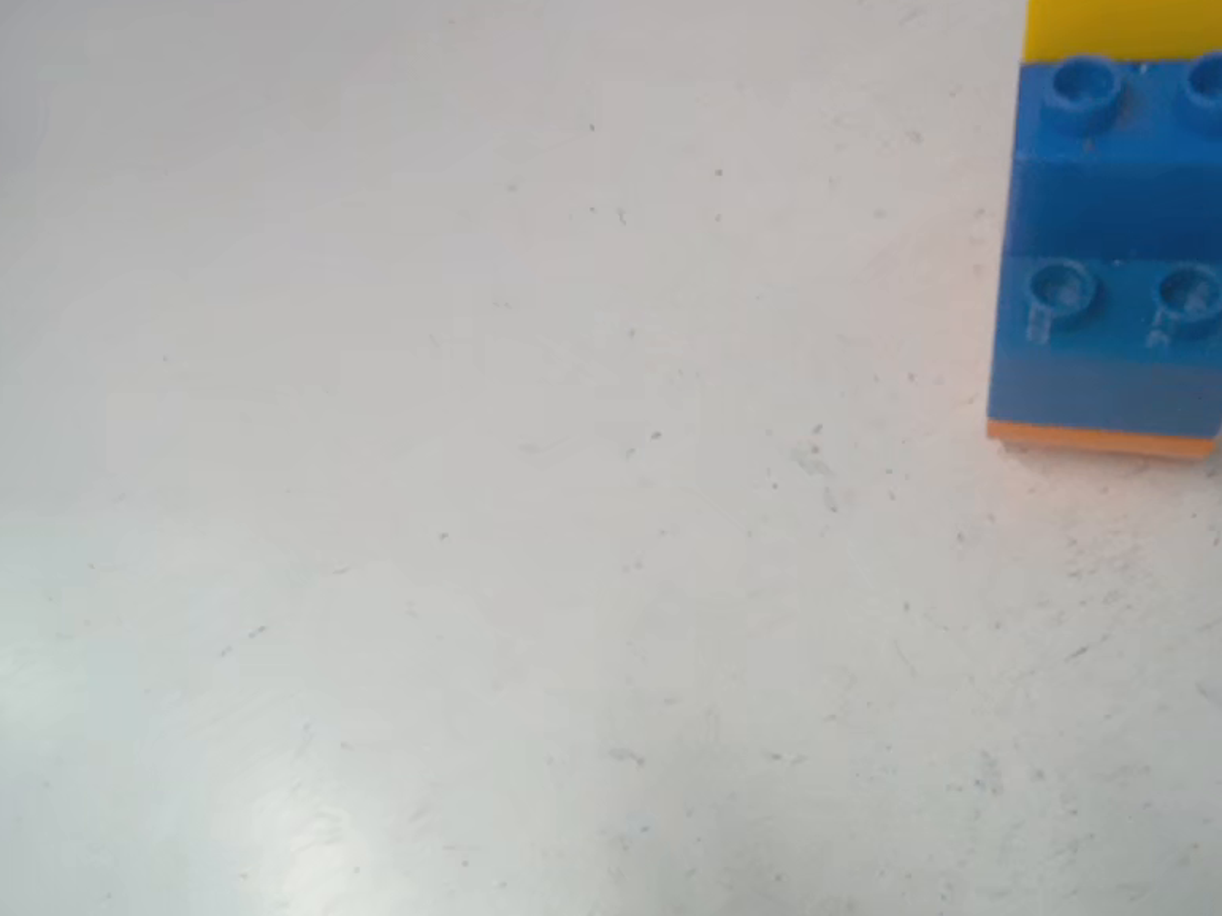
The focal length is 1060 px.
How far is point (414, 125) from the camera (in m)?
0.258
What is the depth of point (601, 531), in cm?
19.0
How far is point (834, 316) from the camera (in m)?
0.198
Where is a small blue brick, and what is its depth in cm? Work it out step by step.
Position in the image: (1113, 336)
Edges: (1114, 429), (1124, 260)
Span in the image = √((1124 - 1114)² + (429 - 260)²) = 169 px
True span ≈ 2.4 cm
Distance = focal length · true span / span in the image = 1060 · 2.4 / 169 = 15.1 cm
